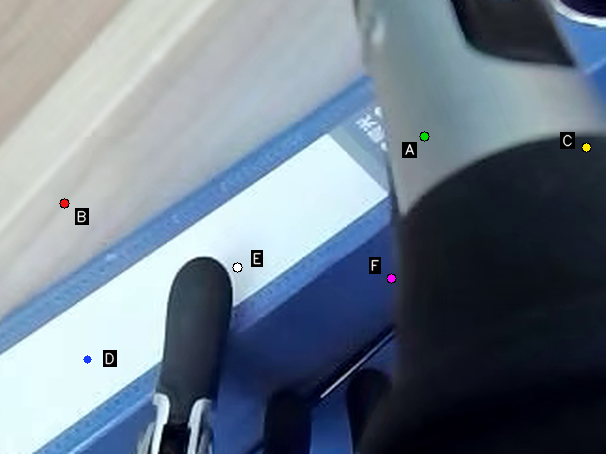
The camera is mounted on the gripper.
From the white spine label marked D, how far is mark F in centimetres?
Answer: That's roughly 8.6 centimeters.
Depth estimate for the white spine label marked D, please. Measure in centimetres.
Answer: It's about 15.0 centimeters away.
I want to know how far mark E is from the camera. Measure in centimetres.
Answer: I'd say 15.1 centimeters.
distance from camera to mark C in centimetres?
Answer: Looks like 5.8 centimeters.
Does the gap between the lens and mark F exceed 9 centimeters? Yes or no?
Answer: yes
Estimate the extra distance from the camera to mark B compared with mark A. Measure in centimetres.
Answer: Around 9.0 centimeters, I think.
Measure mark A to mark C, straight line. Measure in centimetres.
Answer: Best guess: 1.7 centimeters.
